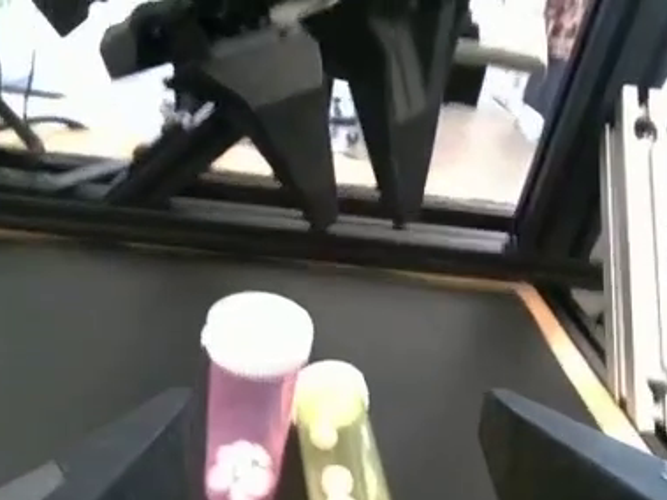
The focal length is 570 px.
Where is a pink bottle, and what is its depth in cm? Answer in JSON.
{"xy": [257, 333], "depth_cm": 14.3}
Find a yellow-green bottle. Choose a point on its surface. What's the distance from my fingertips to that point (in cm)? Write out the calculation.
Where the fingertips would meet: at (336, 422), depth ≈ 11.0 cm
Yellow-green bottle: at (347, 493), depth ≈ 16.1 cm
Forward = object depth - fingertip depth = 16.1 - 11.0 = 5.1 cm
Right of the fingertips ≈ 0.8 cm
Down from the fingertips ≈ 2.9 cm
Distance = √(forward² + right² + down²) = √(5.1² + 0.8² + 2.9²) = 5.9 cm
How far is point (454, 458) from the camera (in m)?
0.199
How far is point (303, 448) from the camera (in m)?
0.178
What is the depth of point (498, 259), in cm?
31.0
